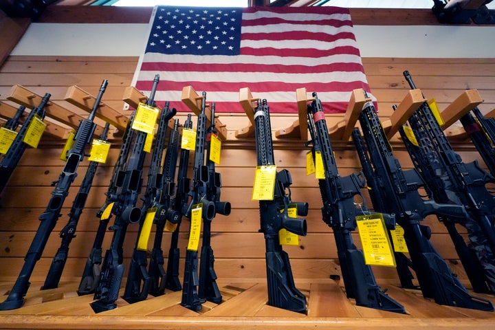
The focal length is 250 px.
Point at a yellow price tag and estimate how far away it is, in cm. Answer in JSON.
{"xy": [375, 240], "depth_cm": 65.6}
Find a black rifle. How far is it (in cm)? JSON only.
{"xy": [122, 221], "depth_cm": 80.9}
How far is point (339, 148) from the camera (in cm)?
121.3
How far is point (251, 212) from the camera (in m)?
1.104
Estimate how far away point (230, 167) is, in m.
1.190
